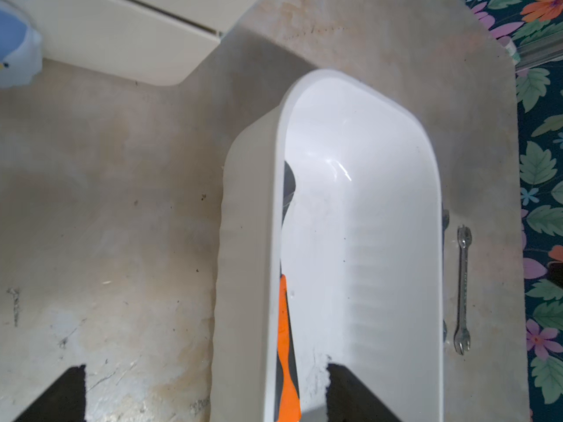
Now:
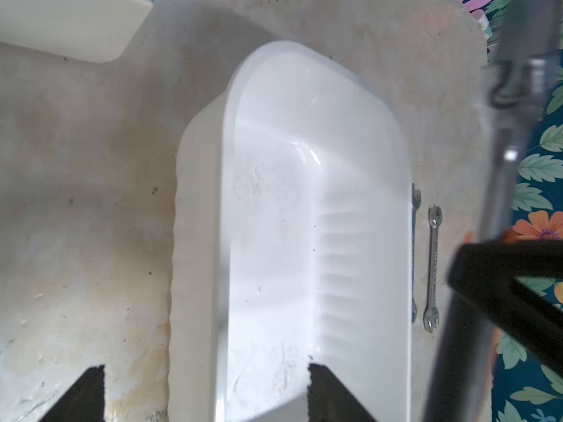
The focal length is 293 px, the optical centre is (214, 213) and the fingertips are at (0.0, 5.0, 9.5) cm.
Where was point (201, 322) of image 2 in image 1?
[250, 315]
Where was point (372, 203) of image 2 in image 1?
[401, 218]
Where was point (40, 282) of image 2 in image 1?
[108, 271]
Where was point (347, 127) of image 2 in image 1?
[378, 146]
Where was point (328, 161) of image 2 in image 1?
[358, 177]
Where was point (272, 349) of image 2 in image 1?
[303, 353]
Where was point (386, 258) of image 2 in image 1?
[415, 270]
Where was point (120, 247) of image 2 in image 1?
[173, 245]
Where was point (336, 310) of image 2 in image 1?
[365, 320]
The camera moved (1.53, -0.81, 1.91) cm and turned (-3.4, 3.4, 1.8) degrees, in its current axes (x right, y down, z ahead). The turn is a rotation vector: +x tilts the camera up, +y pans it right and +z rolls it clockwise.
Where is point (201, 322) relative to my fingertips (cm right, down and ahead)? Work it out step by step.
Match in image 1: (250, 315)
Lens distortion: small
With the camera's turn undone = (250, 315) rotated by (3.4, -3.4, -1.8) degrees = (235, 294)
Disparity in x = 235 - 201 = 34 px
Pixels from centre = 235 - 214 = 21 px
Depth = (focal length * move right - pixels from centre * move ahead) / disparity = (293 * 1.53 - 21 * 1.91) / 34 = (448.29 - 40.11) / 34 = 408.18 / 34 = 12.0 cm
Right of the camera: about -0.5 cm
Down from the camera: about 4.2 cm
From the fingertips = (right, down, depth) - fingertips = (-0.5, 4.2, 12.0) - (0.0, 5.0, 9.5) = (-0.5, -0.8, 2.5) cm
If I closed now, would that point be between the fingertips? no
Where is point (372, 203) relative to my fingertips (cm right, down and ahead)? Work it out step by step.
Match in image 1: (401, 218)
Lens distortion: small
With the camera's turn undone = (401, 218) rotated by (3.4, -3.4, -1.8) degrees = (377, 195)
Disparity in y = 195 - 203 = -8 px, too small to triangulate
Depth by eye: about 20.4 cm
Right of the camera = (x - centre x) * depth / focal length = (372 - 214) * 20.4 / 293 = 11.0 cm
Down from the camera = (y - centre y) * depth / focal length = (203 - 213) * 20.4 / 293 = -0.7 cm
From the fingertips = (right, down, depth) - fingertips = (11.0, -0.7, 20.4) - (0.0, 5.0, 9.5) = (11.0, -5.7, 10.9) cm
If I closed now, would that point be between the fingertips? no
